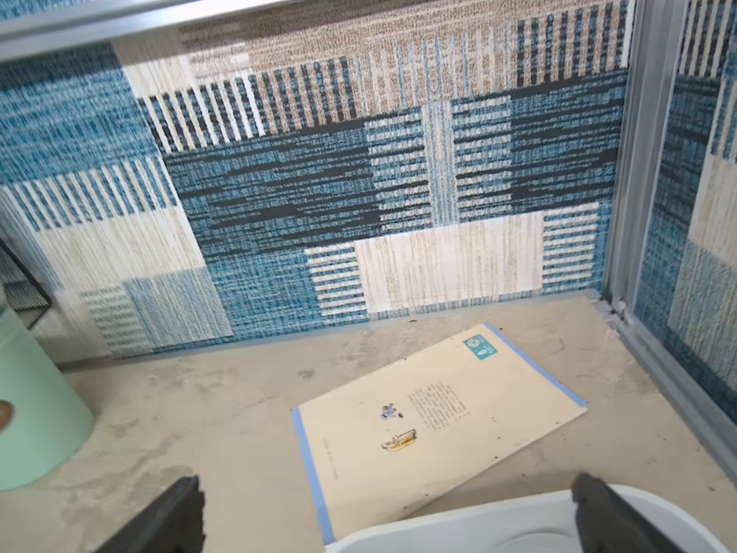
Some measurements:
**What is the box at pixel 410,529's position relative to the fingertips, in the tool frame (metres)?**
Right 0.014 m, down 0.162 m, forward 0.098 m

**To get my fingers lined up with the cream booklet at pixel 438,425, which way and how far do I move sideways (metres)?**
Right 0.049 m

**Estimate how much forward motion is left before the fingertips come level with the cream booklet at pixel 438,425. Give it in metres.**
0.225 m

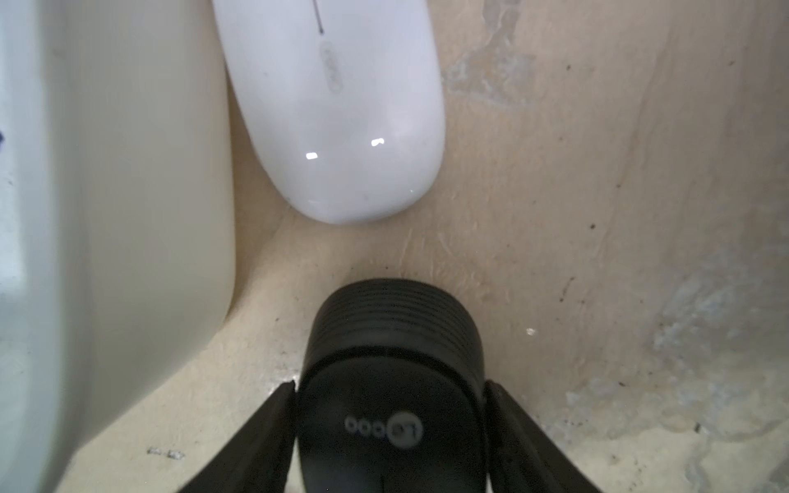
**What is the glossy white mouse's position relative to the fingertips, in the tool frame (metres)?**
Left 0.013 m, up 0.085 m, forward 0.016 m

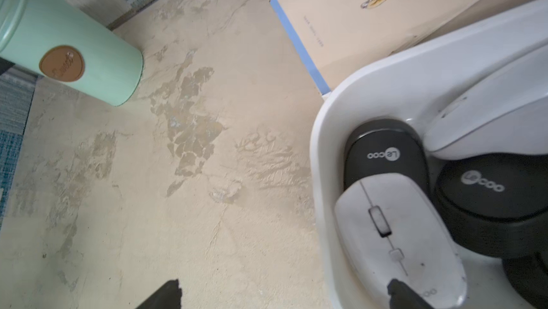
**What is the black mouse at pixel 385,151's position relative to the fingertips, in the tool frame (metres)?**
Right 0.072 m, up 0.031 m, forward 0.085 m

